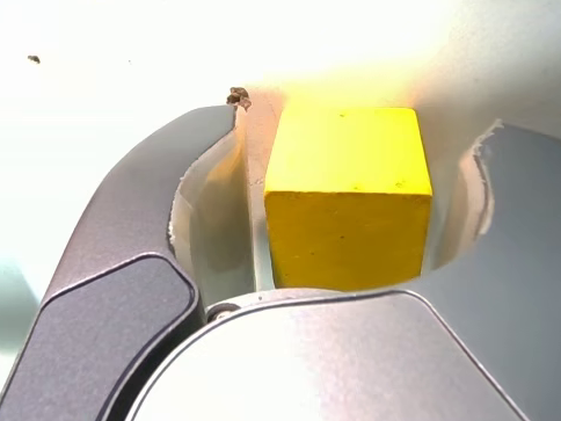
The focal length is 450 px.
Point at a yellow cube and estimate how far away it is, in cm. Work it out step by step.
Position in the image: (345, 194)
Edge pixels: (263, 191), (431, 200)
Span in the image = √((431 − 263)² + (200 − 191)²) = 168 px
True span ≈ 3.8 cm
Depth = focal length × true span / span in the image = 450 × 3.8 / 168 = 10.2 cm
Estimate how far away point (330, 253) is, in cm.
11.3
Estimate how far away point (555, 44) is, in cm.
11.3
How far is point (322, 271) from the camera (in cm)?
11.7
